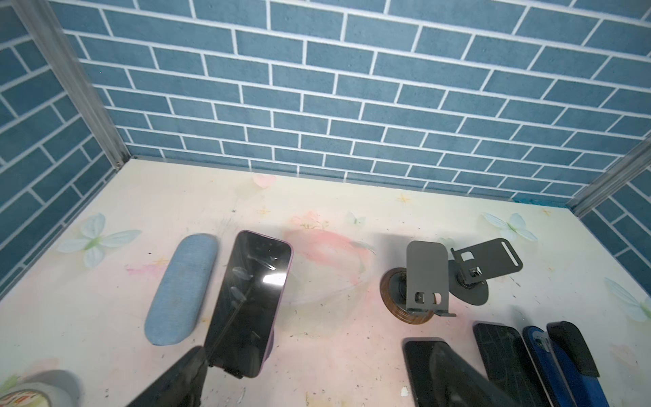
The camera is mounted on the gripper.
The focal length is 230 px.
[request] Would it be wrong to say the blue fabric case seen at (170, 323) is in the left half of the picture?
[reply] no
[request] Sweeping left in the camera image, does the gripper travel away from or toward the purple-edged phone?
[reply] toward
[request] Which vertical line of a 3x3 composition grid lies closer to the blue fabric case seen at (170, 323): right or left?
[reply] left
